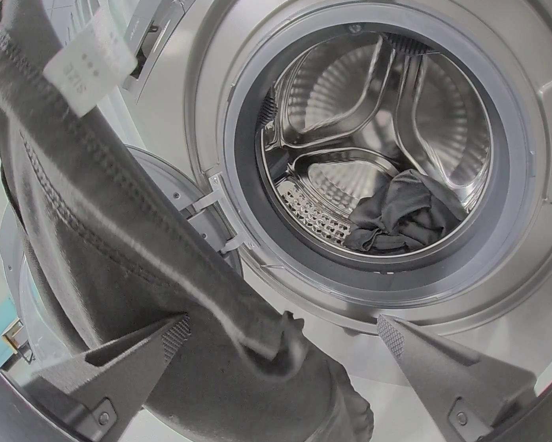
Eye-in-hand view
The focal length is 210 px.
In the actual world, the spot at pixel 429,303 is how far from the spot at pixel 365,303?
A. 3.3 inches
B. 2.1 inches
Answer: A.
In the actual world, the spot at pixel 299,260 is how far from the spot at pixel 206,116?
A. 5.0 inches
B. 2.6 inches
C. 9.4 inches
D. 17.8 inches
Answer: C.
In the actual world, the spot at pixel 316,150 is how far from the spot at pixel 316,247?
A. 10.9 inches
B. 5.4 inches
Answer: A.
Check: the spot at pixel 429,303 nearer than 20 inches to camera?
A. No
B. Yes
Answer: B.
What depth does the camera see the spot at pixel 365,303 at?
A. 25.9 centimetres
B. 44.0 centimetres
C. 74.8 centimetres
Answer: A.
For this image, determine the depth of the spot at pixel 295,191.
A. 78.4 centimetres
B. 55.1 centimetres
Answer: B.
